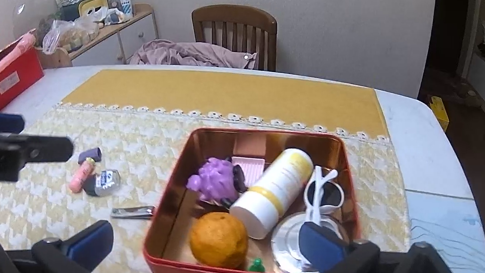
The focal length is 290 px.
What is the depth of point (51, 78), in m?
0.760
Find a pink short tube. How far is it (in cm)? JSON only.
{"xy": [81, 178], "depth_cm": 38.0}
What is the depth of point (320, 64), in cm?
116.0
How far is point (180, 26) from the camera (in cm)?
126.3
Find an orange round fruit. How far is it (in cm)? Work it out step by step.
Location: (219, 241)
Endpoints: (188, 235), (248, 243)
Size in pixels = sqrt((248 - 188)^2 + (243 - 235)^2) = 61 px
True size: about 5.3 cm
Distance = focal length * true size / size in pixels = 290 * 5.3 / 61 = 25.2 cm
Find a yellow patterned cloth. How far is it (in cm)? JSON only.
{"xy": [225, 91], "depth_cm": 54.1}
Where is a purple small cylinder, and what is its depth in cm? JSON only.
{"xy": [91, 156], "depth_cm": 41.5}
